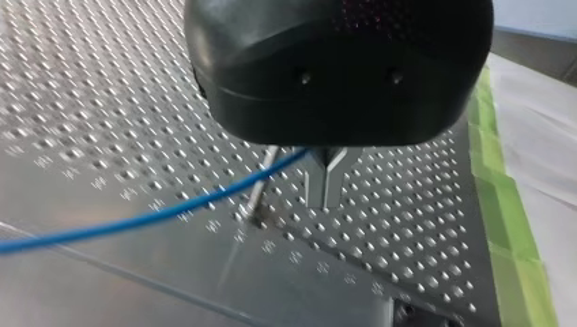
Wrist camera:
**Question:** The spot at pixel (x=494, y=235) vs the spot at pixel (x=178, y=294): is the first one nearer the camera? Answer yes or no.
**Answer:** no

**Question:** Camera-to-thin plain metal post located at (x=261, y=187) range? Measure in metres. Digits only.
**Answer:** 0.281

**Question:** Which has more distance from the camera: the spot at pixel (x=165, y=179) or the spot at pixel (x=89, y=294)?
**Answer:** spot at pixel (x=165, y=179)

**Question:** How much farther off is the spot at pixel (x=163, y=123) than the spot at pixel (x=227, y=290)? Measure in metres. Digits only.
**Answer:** 0.093

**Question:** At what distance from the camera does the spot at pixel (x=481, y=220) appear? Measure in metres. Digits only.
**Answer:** 0.374

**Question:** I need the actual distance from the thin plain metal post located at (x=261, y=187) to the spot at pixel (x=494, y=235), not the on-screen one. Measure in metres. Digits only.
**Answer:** 0.219

